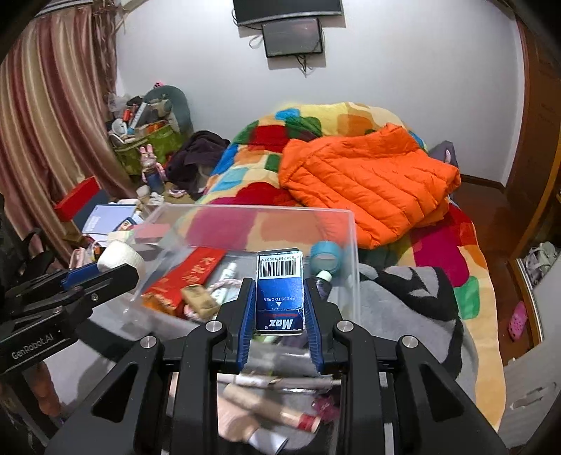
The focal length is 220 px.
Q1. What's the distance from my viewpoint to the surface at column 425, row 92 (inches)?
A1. Maybe 42.3 inches.

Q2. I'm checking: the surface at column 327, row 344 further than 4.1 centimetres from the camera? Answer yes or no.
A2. Yes.

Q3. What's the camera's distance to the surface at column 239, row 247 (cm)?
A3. I'd say 29.5 centimetres.

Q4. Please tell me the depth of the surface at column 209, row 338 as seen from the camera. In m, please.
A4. Approximately 0.070 metres.

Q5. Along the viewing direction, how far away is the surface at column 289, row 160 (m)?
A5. Around 0.611 metres.

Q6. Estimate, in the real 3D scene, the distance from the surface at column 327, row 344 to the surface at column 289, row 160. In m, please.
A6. About 0.596 metres, straight-line.

